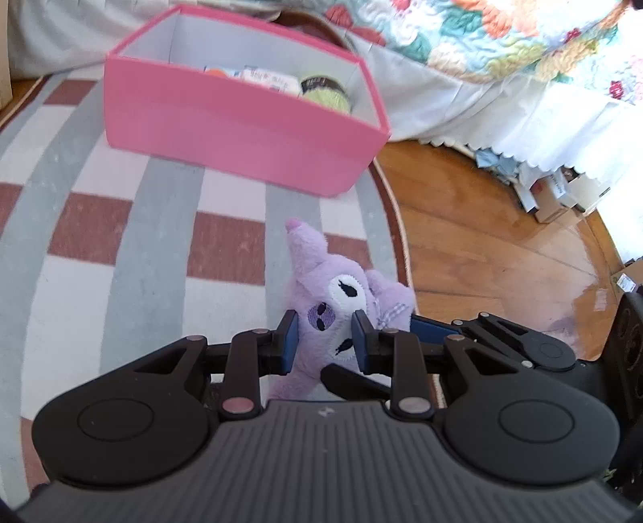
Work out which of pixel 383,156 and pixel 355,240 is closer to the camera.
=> pixel 355,240
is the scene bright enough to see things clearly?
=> yes, it's well lit and most things are easy to make out.
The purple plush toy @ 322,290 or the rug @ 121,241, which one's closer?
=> purple plush toy
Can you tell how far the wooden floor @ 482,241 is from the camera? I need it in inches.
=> 19.3
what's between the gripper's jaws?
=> a light purple stuffed animal is between the jaws.
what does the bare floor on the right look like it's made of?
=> shiny brown wood
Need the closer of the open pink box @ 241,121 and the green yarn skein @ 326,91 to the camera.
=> open pink box
